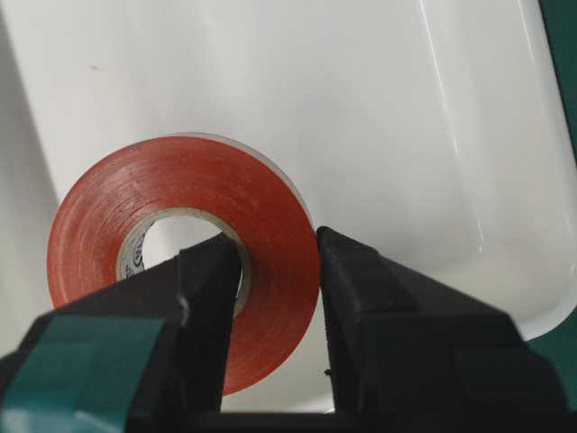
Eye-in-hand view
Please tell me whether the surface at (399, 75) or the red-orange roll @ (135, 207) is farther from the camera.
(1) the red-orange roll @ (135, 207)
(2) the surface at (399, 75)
(2)
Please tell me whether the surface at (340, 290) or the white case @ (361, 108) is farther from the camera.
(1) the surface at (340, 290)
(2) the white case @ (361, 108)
(2)
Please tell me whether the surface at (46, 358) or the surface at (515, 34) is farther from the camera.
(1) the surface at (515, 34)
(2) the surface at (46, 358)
(1)
